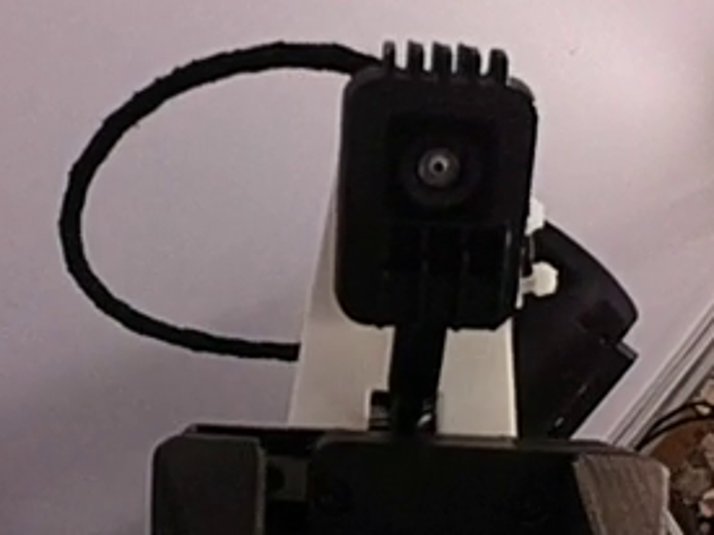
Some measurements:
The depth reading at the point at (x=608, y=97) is 73.1cm.
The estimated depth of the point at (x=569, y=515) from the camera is 16.5cm.
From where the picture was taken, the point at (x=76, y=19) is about 62.9cm away.
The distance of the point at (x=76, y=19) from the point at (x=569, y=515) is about 57.9cm.
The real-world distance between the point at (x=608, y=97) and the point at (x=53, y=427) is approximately 53.7cm.
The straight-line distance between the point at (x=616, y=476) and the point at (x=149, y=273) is 55.4cm.
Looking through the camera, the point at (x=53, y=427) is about 67.5cm away.
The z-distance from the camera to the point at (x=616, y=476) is 16.3cm.
